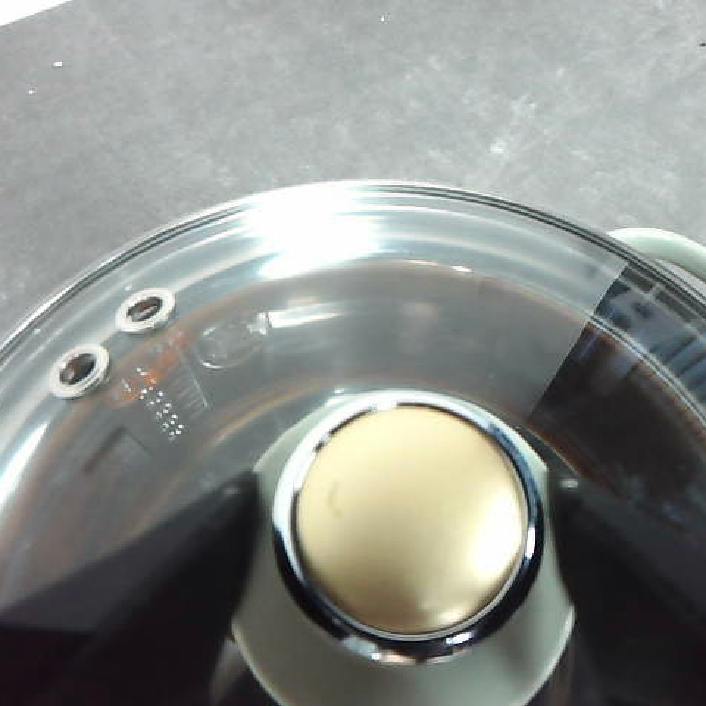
- In the wrist camera's image, what's the vertical gap between the lid at pixel (364, 294) and the gripper's pointing direction?
- up by 0.6 inches
- Tell me the gap between the fingertips and the knob at pixel (414, 515).
- 0.9 inches
- How much approach distance remains between the fingertips and the lid at pixel (364, 294)?
A) 3.6 inches B) 5.3 inches
- A
- Left of the end effector or right of it, where's the lid at pixel (364, 294)?
A) right B) left
- B
